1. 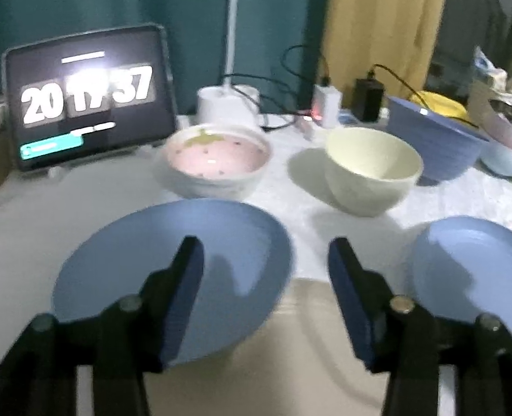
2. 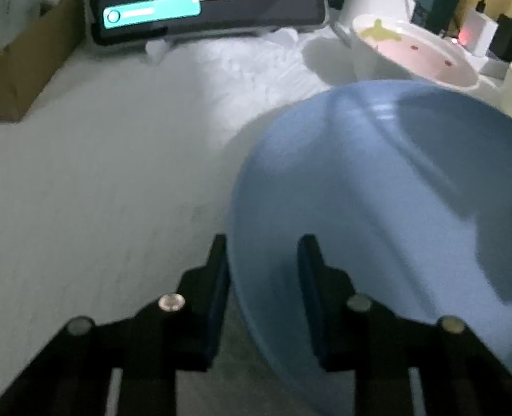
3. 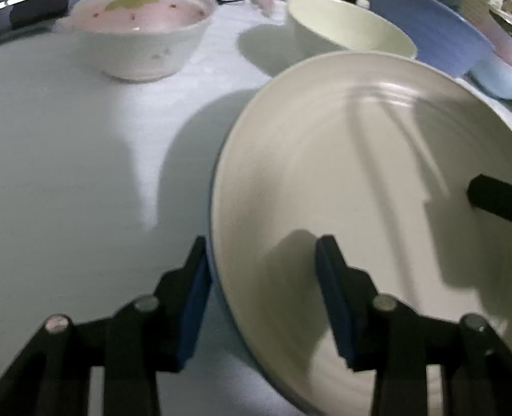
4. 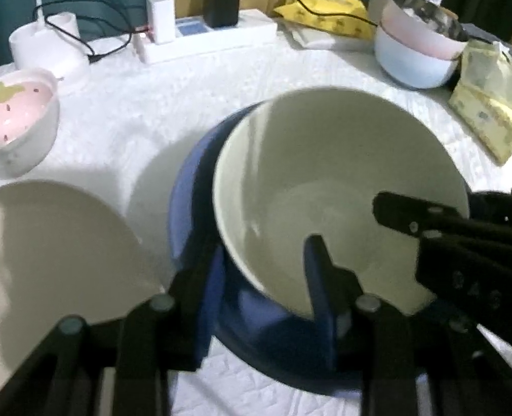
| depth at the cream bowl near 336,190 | 0.190 meters |
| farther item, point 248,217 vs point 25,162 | point 25,162 |
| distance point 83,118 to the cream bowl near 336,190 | 0.252 meters |
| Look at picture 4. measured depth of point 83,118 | 0.271 meters |
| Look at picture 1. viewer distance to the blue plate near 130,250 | 0.272 meters |
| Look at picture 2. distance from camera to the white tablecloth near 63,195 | 0.156 meters |
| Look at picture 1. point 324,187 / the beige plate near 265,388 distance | 0.257 meters |
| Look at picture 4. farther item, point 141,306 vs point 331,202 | point 331,202 |
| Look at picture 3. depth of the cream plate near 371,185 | 0.152 meters |
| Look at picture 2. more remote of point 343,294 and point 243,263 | point 243,263 |
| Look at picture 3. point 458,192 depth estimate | 0.157 meters |
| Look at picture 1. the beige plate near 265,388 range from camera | 0.191 meters |
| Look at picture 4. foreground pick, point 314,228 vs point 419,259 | point 419,259 |
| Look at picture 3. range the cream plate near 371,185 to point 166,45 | 0.160 meters |
